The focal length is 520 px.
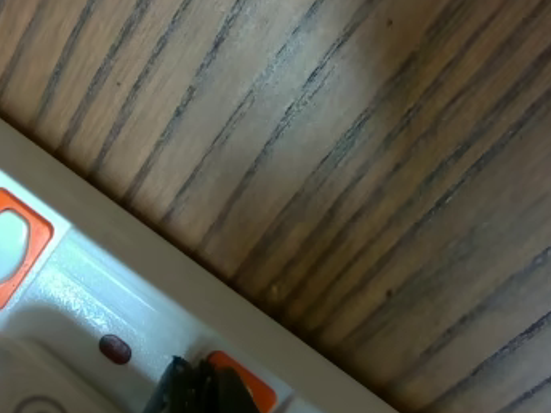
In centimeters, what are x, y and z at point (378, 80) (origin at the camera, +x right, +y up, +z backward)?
(1.9, 2.3, -9.9)

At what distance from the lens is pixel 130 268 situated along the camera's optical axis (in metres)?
0.101

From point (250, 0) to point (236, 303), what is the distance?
0.061 metres

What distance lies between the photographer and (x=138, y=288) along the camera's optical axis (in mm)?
100

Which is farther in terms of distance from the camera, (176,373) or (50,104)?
(50,104)

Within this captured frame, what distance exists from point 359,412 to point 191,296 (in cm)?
4.1

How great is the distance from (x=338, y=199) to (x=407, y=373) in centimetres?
4.1

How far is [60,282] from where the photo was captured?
0.099 meters

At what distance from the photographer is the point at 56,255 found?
9.8 cm

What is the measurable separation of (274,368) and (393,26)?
0.222 ft

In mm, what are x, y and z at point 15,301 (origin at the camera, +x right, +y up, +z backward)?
(-52, -19, -99)

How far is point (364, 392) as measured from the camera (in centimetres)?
11.4

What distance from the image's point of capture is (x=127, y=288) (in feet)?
0.327

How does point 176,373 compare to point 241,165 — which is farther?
point 241,165

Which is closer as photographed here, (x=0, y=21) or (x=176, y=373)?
(x=176, y=373)

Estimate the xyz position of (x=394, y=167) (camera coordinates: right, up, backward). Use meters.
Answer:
(0.022, 0.008, -0.103)

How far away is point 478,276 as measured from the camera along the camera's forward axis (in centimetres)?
10.7

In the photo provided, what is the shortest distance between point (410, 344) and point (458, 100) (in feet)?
0.167

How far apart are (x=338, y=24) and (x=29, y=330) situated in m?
0.084

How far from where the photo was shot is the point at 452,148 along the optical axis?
0.100 m

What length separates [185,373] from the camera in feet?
0.279
